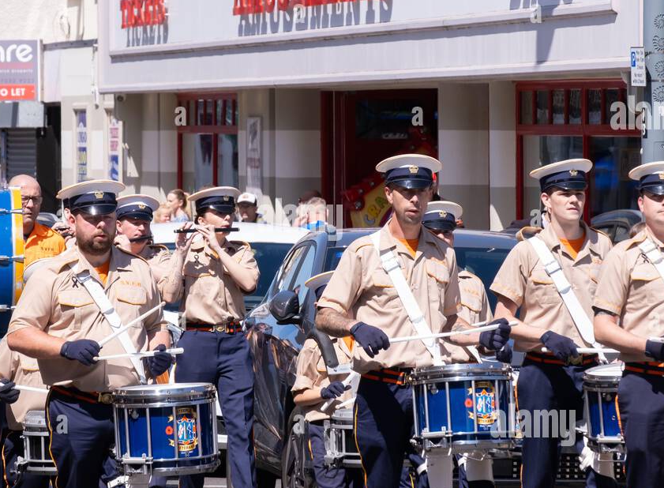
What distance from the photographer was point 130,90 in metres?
29.1

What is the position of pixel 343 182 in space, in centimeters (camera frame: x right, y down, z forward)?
(15, -77, 2482)

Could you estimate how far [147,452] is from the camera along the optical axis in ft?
27.0

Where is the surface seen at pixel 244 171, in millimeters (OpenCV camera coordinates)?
(-1181, -973, 26788)

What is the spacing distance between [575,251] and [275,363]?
2876 millimetres

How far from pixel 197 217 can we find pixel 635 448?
4274mm

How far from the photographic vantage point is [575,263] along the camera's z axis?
9770 mm

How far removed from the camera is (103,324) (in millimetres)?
8593

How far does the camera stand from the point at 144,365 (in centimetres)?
880

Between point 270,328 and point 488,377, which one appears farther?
point 270,328

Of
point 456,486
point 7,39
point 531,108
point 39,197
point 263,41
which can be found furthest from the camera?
point 7,39

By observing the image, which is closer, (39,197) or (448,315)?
(448,315)

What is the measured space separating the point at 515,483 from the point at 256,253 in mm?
4334

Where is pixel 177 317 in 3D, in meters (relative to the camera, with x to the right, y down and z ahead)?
(-1.09, 0.51, 13.98)

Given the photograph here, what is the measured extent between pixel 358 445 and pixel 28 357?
159cm

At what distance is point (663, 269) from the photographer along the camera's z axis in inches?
349

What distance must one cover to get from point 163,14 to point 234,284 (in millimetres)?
16049

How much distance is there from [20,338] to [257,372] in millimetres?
4268

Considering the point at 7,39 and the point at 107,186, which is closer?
the point at 107,186

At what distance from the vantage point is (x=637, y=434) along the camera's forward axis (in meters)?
8.79

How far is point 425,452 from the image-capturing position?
8.71 m

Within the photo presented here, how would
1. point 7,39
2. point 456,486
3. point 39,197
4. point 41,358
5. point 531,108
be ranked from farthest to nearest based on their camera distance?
point 7,39 → point 531,108 → point 39,197 → point 456,486 → point 41,358

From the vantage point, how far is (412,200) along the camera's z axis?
29.4 feet
